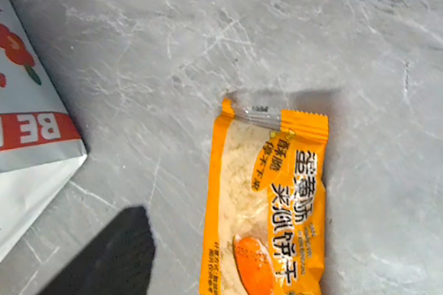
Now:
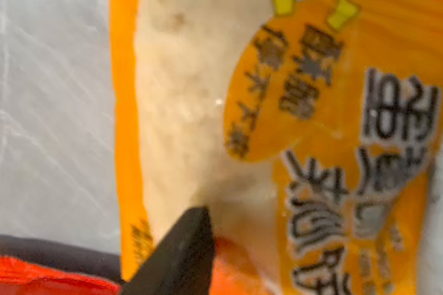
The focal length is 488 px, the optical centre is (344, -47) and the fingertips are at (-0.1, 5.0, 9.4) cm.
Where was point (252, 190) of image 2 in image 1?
[259, 205]
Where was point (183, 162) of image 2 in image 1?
[236, 201]
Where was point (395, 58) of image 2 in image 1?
[303, 145]
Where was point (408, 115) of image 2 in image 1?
[307, 163]
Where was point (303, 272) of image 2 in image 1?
[276, 239]
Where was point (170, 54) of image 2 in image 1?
[234, 158]
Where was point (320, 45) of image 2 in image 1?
[283, 145]
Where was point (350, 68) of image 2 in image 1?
[291, 151]
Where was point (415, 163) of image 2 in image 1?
[313, 182]
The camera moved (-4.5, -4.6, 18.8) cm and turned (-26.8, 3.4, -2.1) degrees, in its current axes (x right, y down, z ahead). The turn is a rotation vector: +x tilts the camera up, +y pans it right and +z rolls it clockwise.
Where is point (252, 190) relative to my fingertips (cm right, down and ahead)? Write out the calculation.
In image 1: (259, 205)
Lens distortion: small, but non-square pixels can throw off triangulation
Depth by eye ≈ 8.7 cm
Right of the camera ≈ -1.7 cm
Down from the camera ≈ 4.0 cm
From the fingertips = (right, down, depth) - fingertips = (-1.7, 4.0, 8.7) - (-0.1, 5.0, 9.4) = (-1.6, -1.0, -0.7) cm
Would the fingertips close on that exact spot? maybe
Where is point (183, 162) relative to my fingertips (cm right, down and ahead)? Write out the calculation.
In image 1: (236, 201)
Lens distortion: small, but non-square pixels can throw off triangulation
Depth by eye ≈ 9.4 cm
Right of the camera ≈ -3.1 cm
Down from the camera ≈ 3.8 cm
From the fingertips = (right, down, depth) - fingertips = (-3.1, 3.8, 9.4) - (-0.1, 5.0, 9.4) = (-3.0, -1.2, 0.0) cm
Would the fingertips close on that exact spot? maybe
